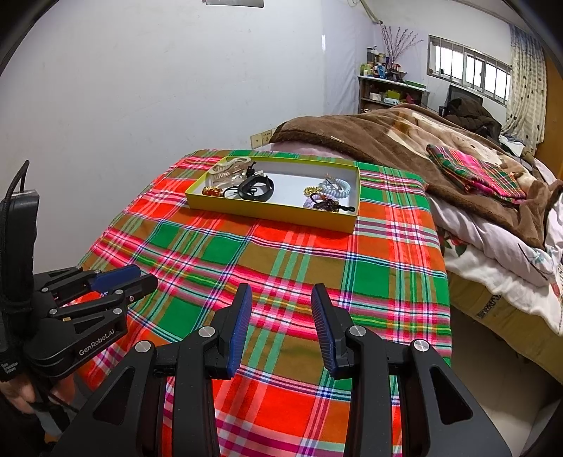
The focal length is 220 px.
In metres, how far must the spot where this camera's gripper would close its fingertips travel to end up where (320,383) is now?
0.10

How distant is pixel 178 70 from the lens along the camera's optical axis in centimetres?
68.8

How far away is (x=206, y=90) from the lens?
2.800 feet

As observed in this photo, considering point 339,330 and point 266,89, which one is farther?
point 266,89

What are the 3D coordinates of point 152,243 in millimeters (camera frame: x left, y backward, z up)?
(204, -302, -11)

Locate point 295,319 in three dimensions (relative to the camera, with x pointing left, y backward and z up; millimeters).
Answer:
(-15, -207, -85)

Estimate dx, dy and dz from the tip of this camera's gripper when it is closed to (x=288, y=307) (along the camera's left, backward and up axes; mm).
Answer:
(-7, -89, -38)

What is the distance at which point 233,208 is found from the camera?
32.0 cm

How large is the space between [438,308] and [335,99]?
198.5 cm

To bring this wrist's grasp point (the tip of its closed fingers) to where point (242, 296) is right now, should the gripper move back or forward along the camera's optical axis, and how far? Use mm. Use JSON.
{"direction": "back", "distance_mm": 23}

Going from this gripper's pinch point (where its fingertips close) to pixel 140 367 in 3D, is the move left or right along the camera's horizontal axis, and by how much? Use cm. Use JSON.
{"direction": "left", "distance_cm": 4.9}

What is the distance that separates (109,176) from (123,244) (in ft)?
2.22

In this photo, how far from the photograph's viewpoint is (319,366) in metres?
0.17

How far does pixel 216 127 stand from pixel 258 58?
50.5 cm

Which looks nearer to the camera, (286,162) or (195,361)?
(195,361)

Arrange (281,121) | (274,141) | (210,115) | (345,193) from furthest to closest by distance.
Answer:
1. (281,121)
2. (210,115)
3. (274,141)
4. (345,193)

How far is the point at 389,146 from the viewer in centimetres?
57.4

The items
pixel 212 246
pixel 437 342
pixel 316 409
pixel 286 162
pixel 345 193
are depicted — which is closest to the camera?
pixel 316 409

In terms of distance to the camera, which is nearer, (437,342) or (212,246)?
(437,342)

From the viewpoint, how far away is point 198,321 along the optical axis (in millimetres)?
207

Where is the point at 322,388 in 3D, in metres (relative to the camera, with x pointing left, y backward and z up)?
(-0.038, -0.153, -0.134)

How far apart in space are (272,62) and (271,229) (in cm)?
128.0

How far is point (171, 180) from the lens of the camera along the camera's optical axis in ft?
1.47

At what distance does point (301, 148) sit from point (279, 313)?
47.3cm

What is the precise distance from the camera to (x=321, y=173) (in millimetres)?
394

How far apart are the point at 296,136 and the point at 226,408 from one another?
0.62 meters

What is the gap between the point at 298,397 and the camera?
0.15 m
